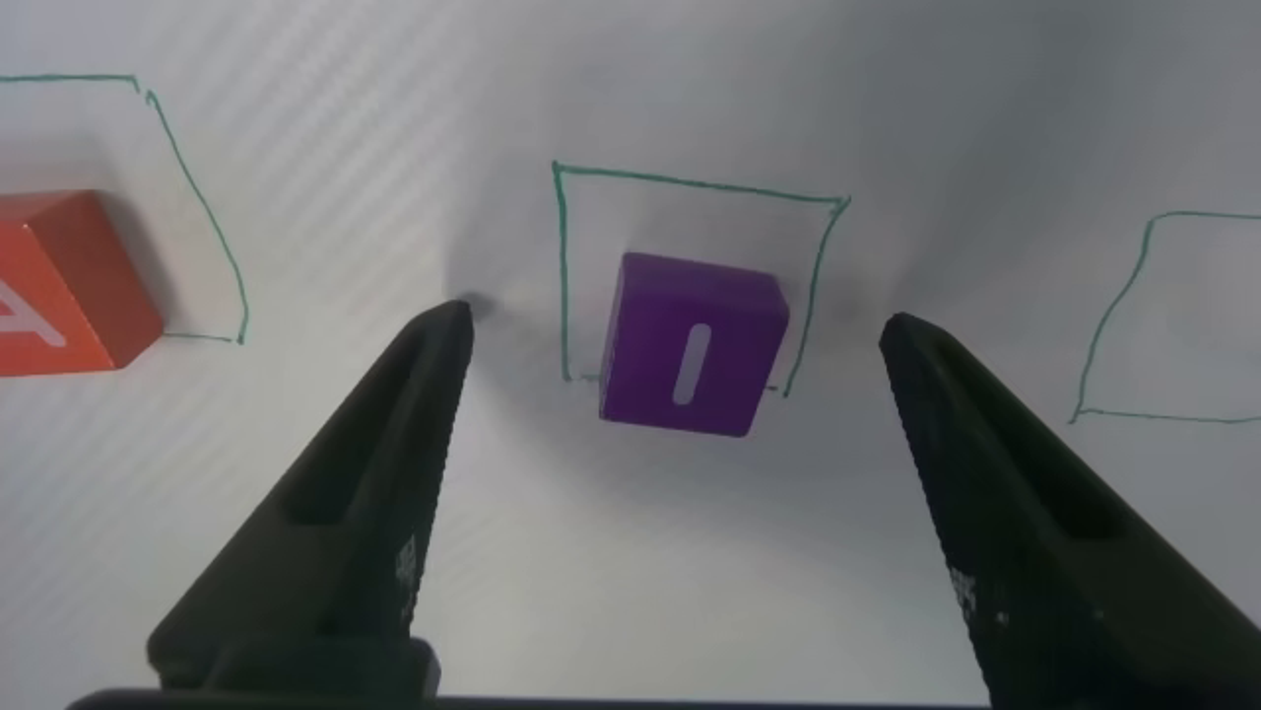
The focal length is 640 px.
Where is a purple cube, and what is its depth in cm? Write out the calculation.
Pixel: (698, 326)
Opposite edges: (609, 334), (773, 359)
Span in the image = √((773 − 609)² + (359 − 334)²) = 166 px
Real span ≈ 3.0 cm
Depth = focal length × real span ÷ span in the image = 640 × 3.0 ÷ 166 = 11.6 cm
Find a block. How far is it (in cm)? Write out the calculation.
Pixel: (81, 322)
Opposite edges: (81, 192), (81, 369)
Span in the image = 369 − 192 = 177 px
Real span ≈ 3.1 cm
Depth = focal length × real span ÷ span in the image = 640 × 3.1 ÷ 177 = 11.2 cm
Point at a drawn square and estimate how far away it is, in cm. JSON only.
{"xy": [1175, 346], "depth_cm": 13.4}
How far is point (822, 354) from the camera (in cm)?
13.4
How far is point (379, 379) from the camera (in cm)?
9.9
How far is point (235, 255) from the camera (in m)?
0.120
